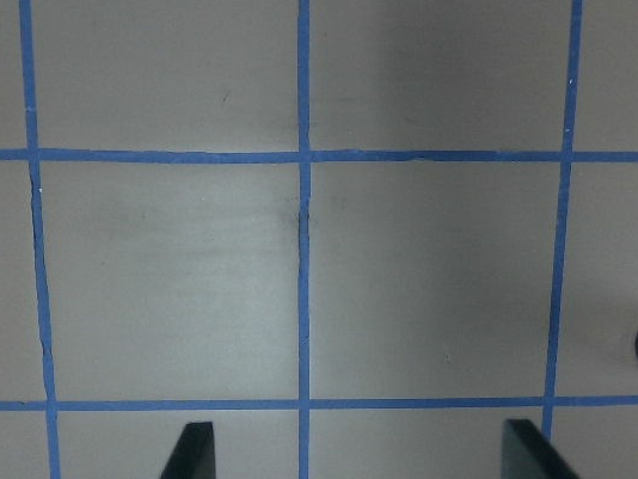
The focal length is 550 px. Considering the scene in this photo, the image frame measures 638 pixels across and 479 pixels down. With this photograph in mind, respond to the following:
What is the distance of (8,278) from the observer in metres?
0.506

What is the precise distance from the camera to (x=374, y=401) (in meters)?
0.538

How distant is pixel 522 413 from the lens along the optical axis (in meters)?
0.547

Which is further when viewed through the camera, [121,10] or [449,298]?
[449,298]

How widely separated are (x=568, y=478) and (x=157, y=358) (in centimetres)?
45.9

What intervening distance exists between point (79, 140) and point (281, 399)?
0.304m

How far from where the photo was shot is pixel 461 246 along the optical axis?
52.1 centimetres

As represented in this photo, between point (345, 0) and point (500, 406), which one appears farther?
point (500, 406)

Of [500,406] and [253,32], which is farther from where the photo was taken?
[500,406]

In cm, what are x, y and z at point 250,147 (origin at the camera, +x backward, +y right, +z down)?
(-49.9, -6.2, -8.3)

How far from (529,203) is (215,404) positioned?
35.2 centimetres

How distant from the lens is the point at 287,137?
499 millimetres

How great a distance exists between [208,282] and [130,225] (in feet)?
0.287

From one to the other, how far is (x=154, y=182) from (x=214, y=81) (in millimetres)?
104

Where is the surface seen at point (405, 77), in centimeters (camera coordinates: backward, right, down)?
(-49.6, 7.7, -14.5)

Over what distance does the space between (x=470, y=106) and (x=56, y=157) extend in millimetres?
374

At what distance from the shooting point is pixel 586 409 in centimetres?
55.0

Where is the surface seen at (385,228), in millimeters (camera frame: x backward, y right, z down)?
(-515, 62, -10)

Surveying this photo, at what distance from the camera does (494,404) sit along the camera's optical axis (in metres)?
0.544

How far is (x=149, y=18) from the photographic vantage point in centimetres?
47.9

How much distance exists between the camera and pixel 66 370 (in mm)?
521
